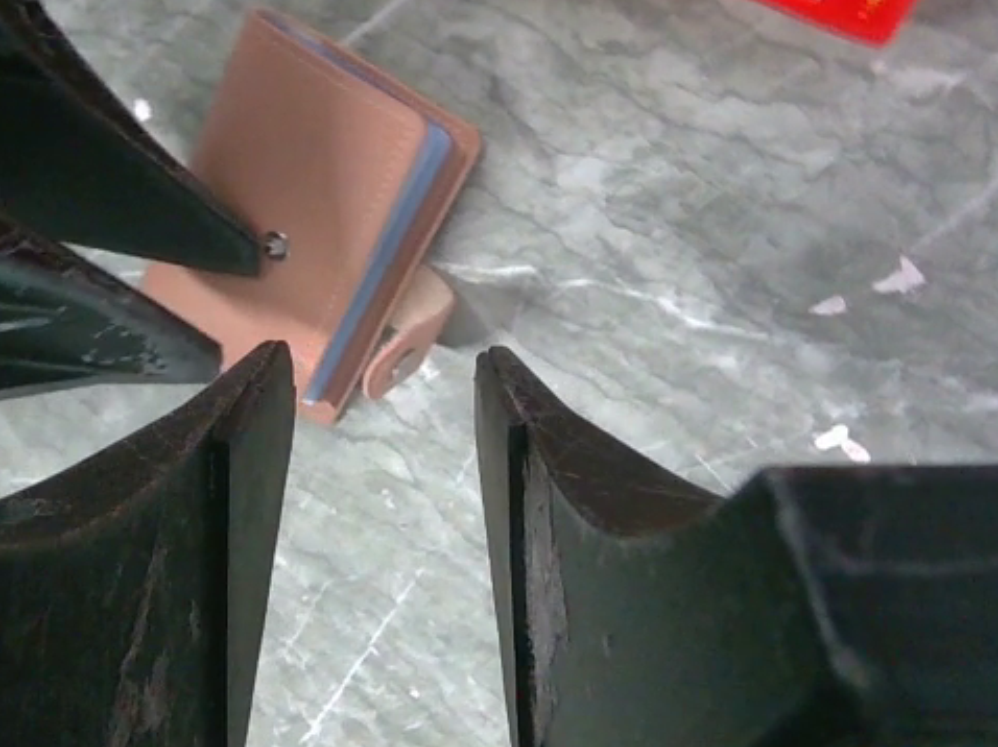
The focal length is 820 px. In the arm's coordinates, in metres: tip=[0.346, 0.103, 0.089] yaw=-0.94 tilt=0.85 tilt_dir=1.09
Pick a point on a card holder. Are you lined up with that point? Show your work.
Card holder: pixel (337, 161)
Where the gripper would land, going straight down: (540, 282)
Offset right in the picture ~ -0.049 m
Offset up in the picture ~ 0.032 m
Picture right, in the arm's axes = (cos(yaw), sin(yaw)) = (cos(-0.94), sin(-0.94)) = (0.590, -0.808)
Picture up, in the arm's axes = (-sin(yaw), cos(yaw)) = (0.808, 0.590)
Move = offset right * picture right + offset up * picture up = -0.049 * (0.590, -0.808) + 0.032 * (0.808, 0.590) = (-0.003, 0.058) m
Target = tip + move = (0.346, 0.103) + (-0.003, 0.058) = (0.343, 0.161) m
Distance to move = sqrt((-0.003)**2 + 0.058**2) = 0.058 m
Lined up (within 0.02 m)? 0.058 >= 0.02, so no
